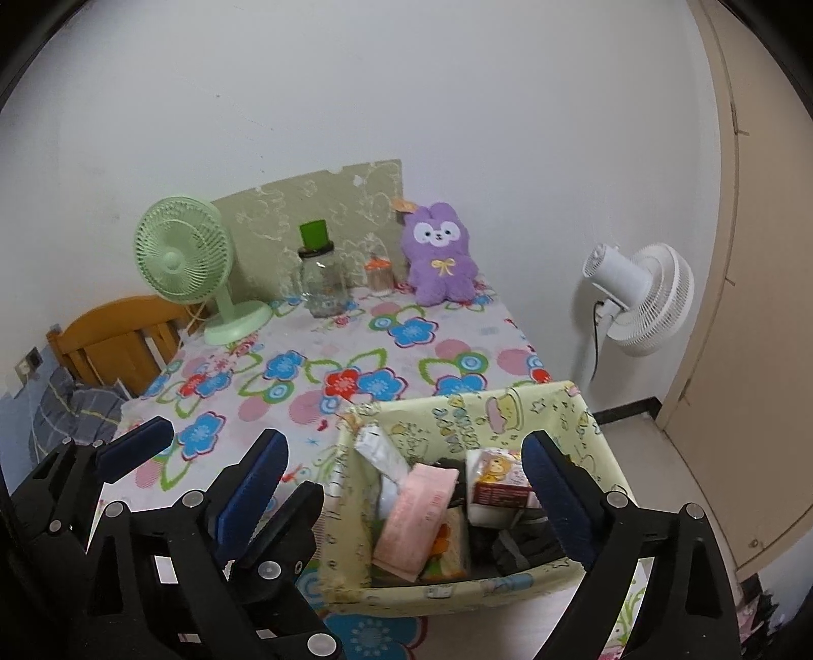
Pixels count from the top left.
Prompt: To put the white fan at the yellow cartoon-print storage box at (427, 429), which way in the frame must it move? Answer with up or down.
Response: Down

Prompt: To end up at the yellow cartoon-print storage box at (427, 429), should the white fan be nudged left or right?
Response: Left

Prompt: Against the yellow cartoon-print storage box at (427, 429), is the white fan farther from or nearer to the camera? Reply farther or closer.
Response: Farther

